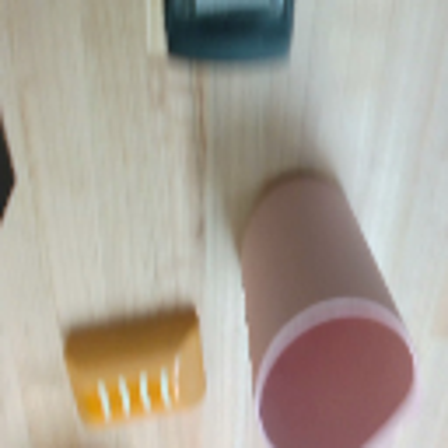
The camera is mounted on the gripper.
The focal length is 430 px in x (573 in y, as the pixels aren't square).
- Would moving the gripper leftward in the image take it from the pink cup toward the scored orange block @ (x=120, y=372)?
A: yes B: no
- A
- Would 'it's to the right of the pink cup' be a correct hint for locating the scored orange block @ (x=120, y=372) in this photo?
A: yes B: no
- B
